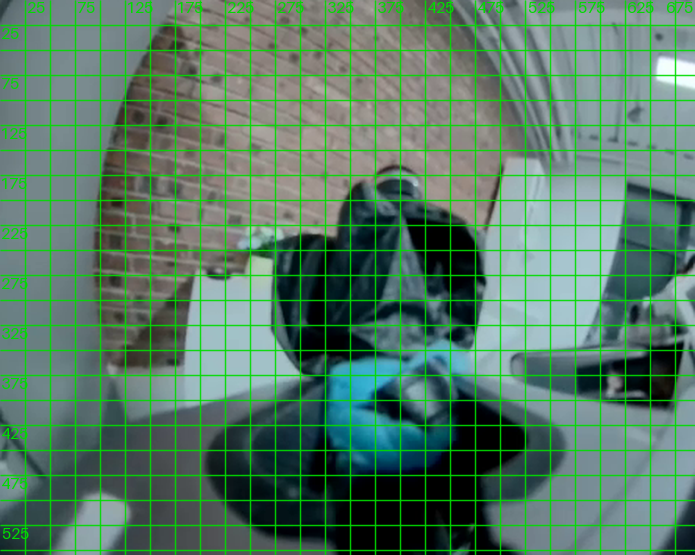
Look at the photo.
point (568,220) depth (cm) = 165.6
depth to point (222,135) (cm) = 54.7
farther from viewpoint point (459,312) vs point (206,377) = point (206,377)
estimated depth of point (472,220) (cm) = 139.3
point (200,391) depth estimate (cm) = 24.9
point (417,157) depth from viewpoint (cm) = 94.5
